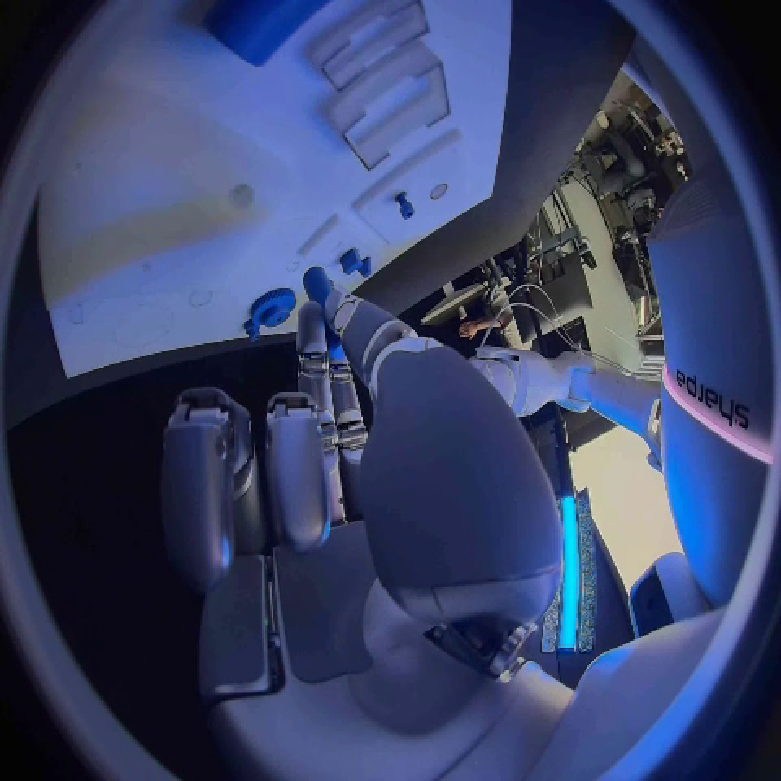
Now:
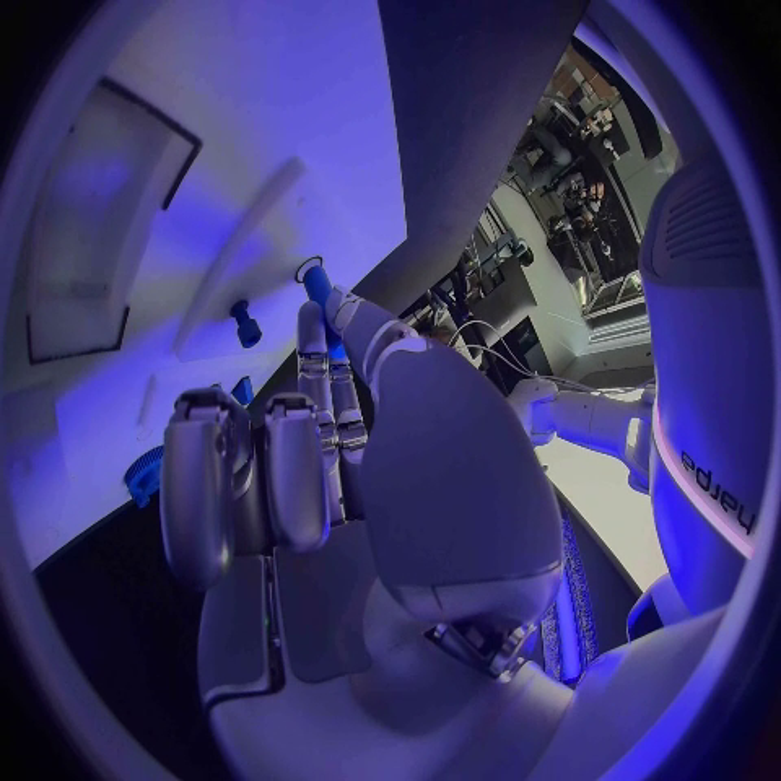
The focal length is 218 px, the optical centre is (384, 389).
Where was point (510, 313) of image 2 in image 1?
[565, 308]
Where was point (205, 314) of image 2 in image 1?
[387, 190]
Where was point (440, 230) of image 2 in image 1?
[514, 200]
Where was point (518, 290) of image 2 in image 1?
[576, 288]
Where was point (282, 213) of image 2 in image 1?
[443, 154]
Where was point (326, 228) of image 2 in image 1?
[455, 171]
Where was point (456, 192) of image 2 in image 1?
[529, 173]
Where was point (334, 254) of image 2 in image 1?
[452, 190]
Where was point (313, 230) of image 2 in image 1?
[450, 169]
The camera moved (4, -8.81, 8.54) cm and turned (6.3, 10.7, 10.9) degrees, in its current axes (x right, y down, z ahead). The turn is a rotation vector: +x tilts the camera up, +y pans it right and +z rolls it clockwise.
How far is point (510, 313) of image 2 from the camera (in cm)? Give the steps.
In image 1: (565, 308)
Lens distortion: too large to triangulate
Depth by eye ~ 124.5 cm
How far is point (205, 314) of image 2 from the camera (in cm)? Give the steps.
In image 1: (387, 190)
Lens distortion: too large to triangulate
Depth by eye ~ 9.1 cm
